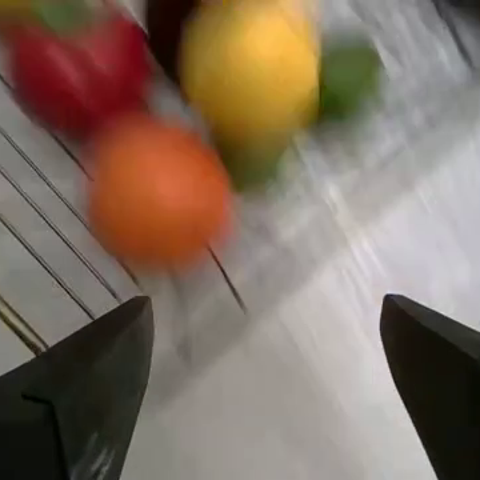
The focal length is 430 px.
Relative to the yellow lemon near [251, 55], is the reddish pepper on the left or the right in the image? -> Left.
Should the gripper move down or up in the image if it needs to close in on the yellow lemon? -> Up.
